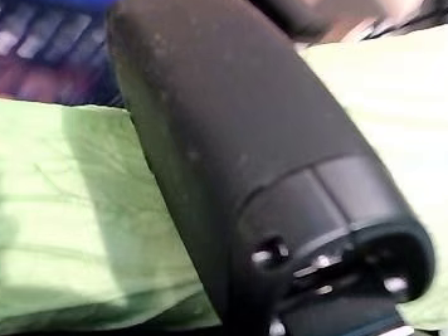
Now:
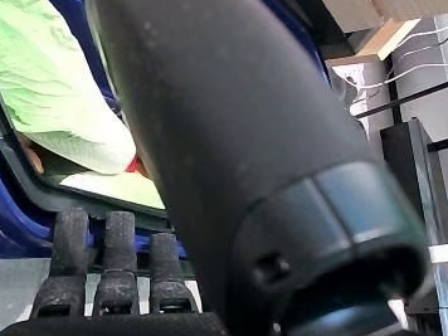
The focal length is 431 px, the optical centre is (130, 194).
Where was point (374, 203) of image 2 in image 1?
on the gripper
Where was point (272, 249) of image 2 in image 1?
on the gripper
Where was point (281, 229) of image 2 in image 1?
on the gripper
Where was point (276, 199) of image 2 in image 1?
on the gripper
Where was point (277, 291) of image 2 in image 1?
on the gripper
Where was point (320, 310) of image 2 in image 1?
on the gripper
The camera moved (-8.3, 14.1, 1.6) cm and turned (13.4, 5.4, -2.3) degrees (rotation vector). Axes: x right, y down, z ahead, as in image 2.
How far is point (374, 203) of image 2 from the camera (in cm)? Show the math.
In image 1: it moves with the camera, so can't triangulate
Estimated depth ≈ 5.9 cm
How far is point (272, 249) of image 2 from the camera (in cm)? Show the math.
In image 1: it moves with the camera, so can't triangulate
Estimated depth ≈ 5.8 cm
